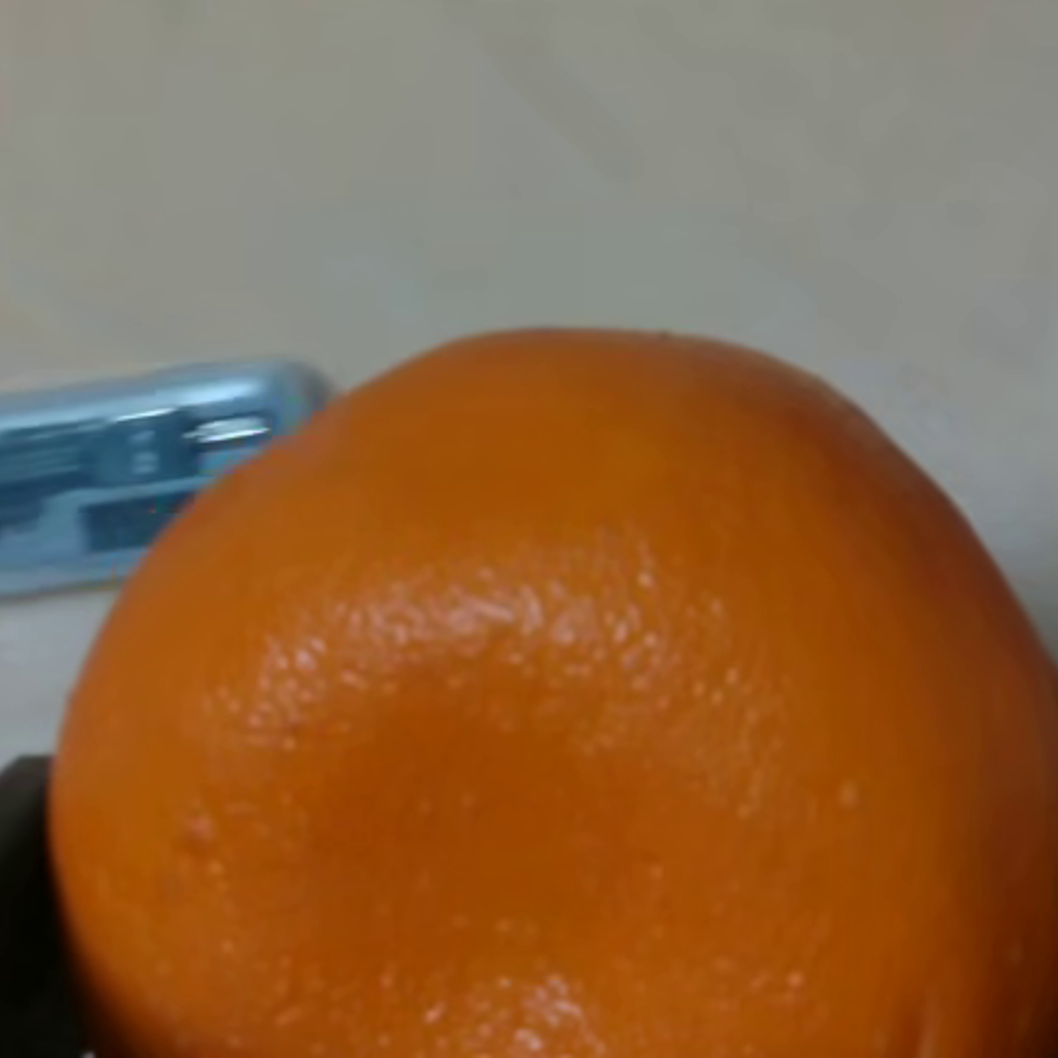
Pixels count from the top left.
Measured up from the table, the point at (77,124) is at 0 centimeters.
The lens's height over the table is 27 centimeters.
